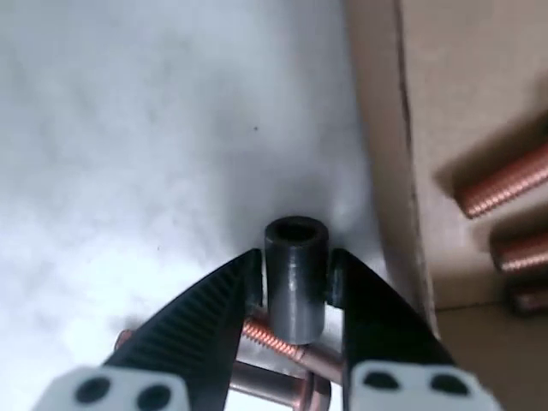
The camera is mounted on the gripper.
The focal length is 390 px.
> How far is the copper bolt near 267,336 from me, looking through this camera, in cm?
13.3 centimetres from the camera.
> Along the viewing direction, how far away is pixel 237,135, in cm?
It's 10.6 centimetres away.
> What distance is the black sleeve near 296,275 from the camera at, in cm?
Looks like 11.5 centimetres.
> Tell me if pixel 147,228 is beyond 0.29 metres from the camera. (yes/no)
No.
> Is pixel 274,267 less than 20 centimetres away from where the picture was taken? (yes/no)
Yes.
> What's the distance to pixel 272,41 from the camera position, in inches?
Roughly 3.8 inches from the viewpoint.
